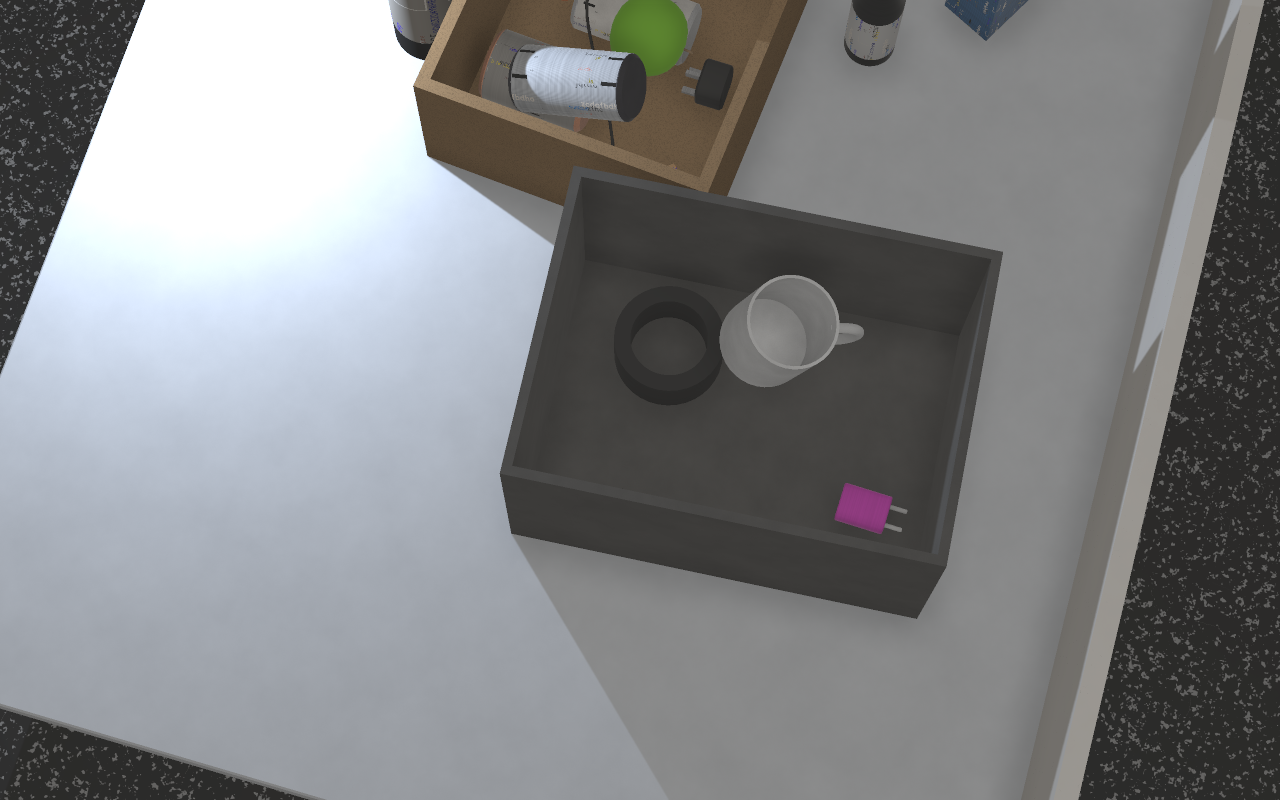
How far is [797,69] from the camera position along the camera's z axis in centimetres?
243.9

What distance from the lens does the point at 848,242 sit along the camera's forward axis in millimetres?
2179

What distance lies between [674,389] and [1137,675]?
1.137 m

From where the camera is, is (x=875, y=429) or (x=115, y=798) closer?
(x=875, y=429)

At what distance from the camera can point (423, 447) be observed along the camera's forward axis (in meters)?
2.317

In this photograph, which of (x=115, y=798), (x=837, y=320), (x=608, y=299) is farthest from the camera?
(x=115, y=798)

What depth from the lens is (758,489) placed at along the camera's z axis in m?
2.303

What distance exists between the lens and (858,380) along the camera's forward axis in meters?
2.337

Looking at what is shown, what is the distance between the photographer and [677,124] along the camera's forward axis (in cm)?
241.7

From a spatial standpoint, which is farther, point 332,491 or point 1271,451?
point 1271,451

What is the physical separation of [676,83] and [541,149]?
0.223 metres

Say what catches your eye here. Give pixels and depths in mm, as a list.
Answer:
- plug (865, 509): 2271 mm
- mug (782, 331): 2306 mm

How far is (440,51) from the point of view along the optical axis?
225.6 centimetres

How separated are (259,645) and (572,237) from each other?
0.493 m

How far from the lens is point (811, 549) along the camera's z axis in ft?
6.895

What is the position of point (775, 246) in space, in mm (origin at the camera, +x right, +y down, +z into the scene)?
(128, -145, 2227)

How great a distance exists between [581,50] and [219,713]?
2.372 feet

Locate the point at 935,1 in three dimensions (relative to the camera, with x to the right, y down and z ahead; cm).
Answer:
(30.8, -41.6, 246.3)
